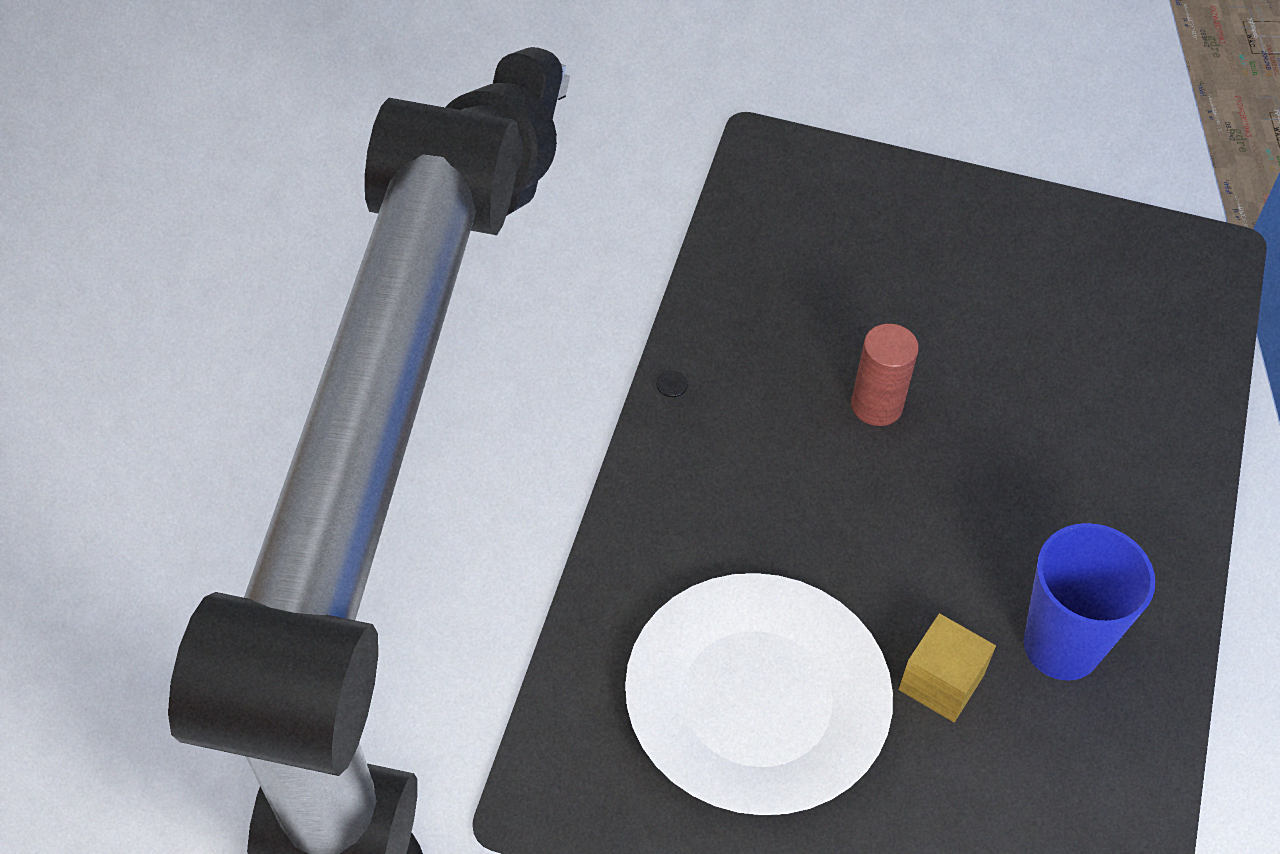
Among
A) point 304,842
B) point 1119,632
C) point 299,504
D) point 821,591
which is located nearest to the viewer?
point 299,504

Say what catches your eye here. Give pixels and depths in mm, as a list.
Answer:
- cup (1089, 589): 1212 mm
- plate (759, 694): 1194 mm

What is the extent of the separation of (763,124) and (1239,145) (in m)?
1.338

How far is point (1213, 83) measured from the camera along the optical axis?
2.664 metres

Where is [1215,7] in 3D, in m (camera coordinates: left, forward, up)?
(-0.866, 2.758, 0.631)

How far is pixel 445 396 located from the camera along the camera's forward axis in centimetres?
133.1

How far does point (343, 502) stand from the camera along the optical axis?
88.2cm

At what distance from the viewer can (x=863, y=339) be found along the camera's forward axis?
137.1 centimetres

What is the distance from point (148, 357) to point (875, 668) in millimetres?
573

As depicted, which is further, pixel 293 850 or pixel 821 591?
pixel 821 591

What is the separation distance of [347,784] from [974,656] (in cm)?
44.3

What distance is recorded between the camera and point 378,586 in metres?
1.238

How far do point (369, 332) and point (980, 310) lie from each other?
23.26 inches

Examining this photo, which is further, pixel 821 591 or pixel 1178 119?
pixel 1178 119

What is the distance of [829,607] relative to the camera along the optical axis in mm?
1221

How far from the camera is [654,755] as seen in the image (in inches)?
45.43

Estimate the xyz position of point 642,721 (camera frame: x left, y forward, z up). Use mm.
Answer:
(-2, 1168, -188)

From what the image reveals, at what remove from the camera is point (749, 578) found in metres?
1.230
